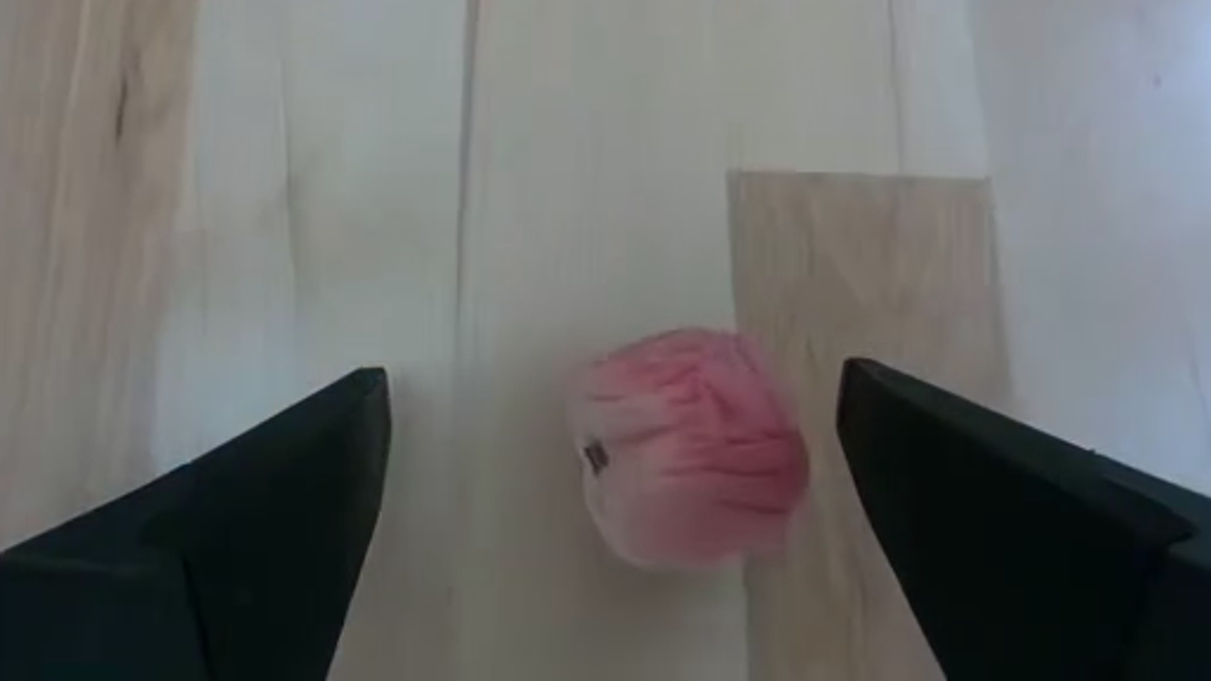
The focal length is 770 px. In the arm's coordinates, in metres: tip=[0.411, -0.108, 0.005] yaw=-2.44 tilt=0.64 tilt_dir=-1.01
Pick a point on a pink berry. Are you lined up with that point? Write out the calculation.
Pink berry: at (689, 448)
Going straight down, the gripper lands at: (610, 397)
Error right in the picture ≈ 0.007 m
Error up in the picture ≈ -0.007 m
Picture right, in the arm's axes = (cos(yaw), sin(yaw)) = (cos(-2.44), sin(-2.44)) = (-0.764, -0.645)
Picture up, in the arm's axes = (-sin(yaw), cos(yaw)) = (0.645, -0.764)
Move = error right × picture right + error up × picture up = 0.007 × (-0.764, -0.645) + (-0.007) × (0.645, -0.764) = (-0.010, 0.001) m
New position = tip + move = (0.411, -0.108) + (-0.010, 0.001) = (0.401, -0.107) m
Distance to move = √((-0.010)² + 0.001²) = 0.010 m
Lined up (within 0.02 m)? 0.010 < 0.02, so yes
